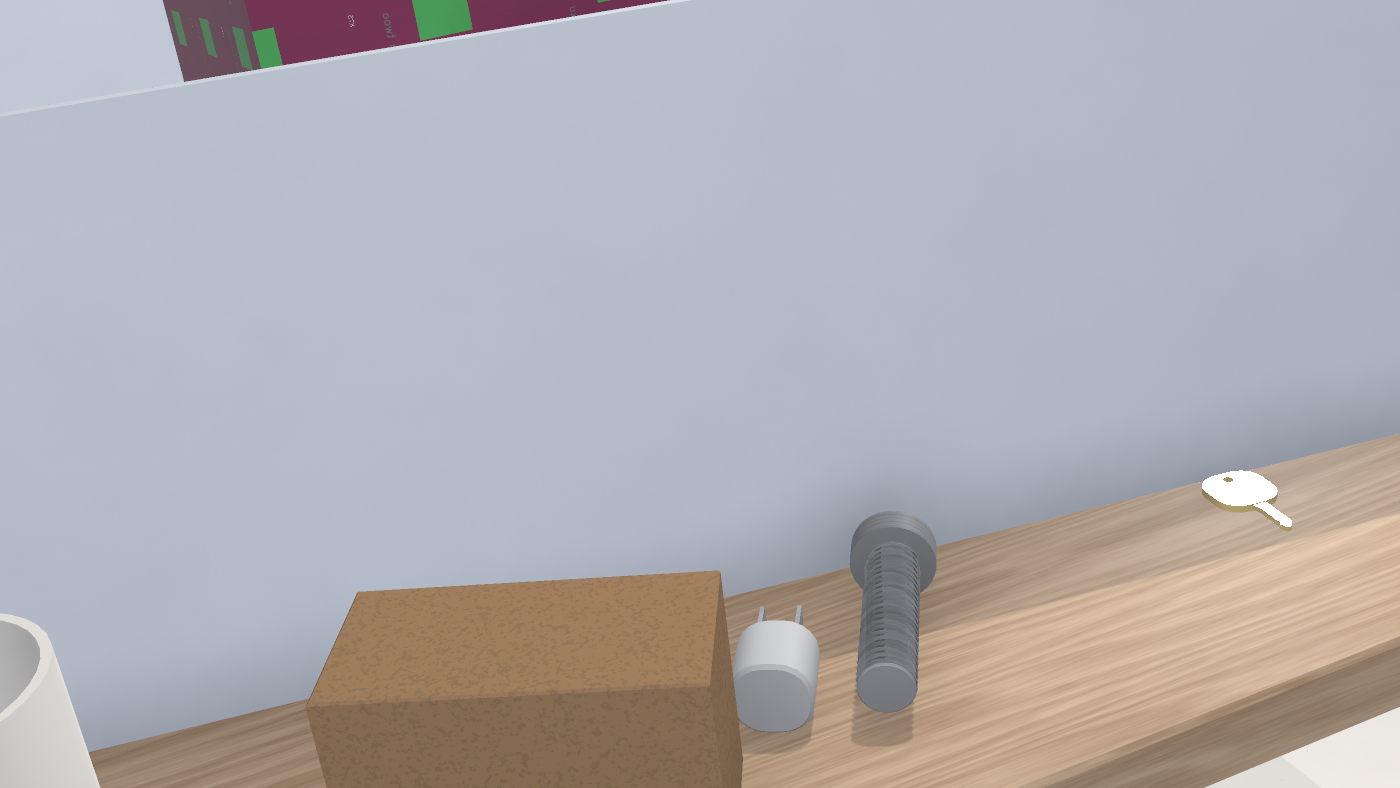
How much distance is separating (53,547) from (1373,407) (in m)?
0.496

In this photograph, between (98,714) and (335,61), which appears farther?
(98,714)

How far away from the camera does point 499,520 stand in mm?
566

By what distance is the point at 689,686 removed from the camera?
436 mm

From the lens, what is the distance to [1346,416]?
0.648 metres

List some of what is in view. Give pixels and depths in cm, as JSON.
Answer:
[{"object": "key", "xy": [1245, 495], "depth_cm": 62.3}, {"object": "bolt", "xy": [890, 605], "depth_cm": 54.2}]

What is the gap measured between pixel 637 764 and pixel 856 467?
181 millimetres

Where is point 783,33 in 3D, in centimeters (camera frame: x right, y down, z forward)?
(2.7, -11.6, 52.3)

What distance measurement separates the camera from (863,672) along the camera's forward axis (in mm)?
516

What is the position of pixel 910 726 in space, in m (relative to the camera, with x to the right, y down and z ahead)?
(0.068, 0.107, 0.524)

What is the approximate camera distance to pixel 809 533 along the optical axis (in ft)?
1.976

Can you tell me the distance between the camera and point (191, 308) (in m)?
0.508

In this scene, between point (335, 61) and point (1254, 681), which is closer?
point (335, 61)

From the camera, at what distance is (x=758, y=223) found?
0.547 metres

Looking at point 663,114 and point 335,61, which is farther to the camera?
point 663,114

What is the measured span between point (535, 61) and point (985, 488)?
0.238 m

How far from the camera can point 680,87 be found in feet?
1.709

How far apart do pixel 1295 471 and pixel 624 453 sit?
10.67 inches
